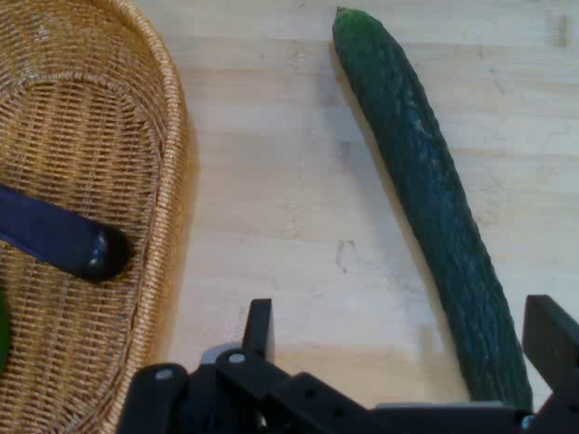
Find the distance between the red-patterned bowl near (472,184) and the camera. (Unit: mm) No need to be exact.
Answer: I can't tell, because I don't see any red-patterned bowl.
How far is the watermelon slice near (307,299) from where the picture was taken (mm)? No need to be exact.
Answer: No watermelon slice in view, so I can't say.
How far into the scene is point (544,260), counting from the camera (mm)? No need to be exact.
Answer: 343 mm
Can the camera see the long dark green cucumber right now?
Answer: yes
